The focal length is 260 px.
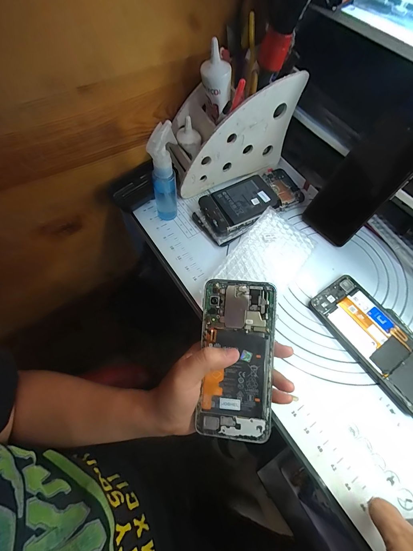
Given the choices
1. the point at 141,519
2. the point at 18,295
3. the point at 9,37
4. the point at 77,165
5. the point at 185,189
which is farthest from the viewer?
the point at 18,295

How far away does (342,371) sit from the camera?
0.315 metres

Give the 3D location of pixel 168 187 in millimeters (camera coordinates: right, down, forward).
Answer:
(-49, -115, 346)

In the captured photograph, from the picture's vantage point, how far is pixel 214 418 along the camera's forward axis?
0.272 meters

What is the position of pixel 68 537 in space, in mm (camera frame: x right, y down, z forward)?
(-121, 229, 231)

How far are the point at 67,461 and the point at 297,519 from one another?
0.598m

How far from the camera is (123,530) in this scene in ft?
0.887

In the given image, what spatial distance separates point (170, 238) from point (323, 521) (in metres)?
0.709

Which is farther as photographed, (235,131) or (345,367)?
(235,131)

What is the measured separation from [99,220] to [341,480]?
468 millimetres

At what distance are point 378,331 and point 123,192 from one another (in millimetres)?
396

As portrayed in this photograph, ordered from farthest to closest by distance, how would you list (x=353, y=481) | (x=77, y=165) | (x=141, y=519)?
(x=77, y=165), (x=141, y=519), (x=353, y=481)

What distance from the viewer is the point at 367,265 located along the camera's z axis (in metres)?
0.377

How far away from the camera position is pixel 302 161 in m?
0.453

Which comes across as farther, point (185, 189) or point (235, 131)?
point (185, 189)

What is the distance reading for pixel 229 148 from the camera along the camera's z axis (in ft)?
1.229

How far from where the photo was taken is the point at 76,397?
0.309 meters

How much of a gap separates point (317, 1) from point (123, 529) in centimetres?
57.3

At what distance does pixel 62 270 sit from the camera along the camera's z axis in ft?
1.612

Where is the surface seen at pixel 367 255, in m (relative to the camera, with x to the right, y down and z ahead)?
(0.232, -0.029, 0.382)

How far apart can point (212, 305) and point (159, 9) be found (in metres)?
0.348

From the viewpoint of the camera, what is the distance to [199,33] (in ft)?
0.985

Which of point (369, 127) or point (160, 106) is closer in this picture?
point (369, 127)
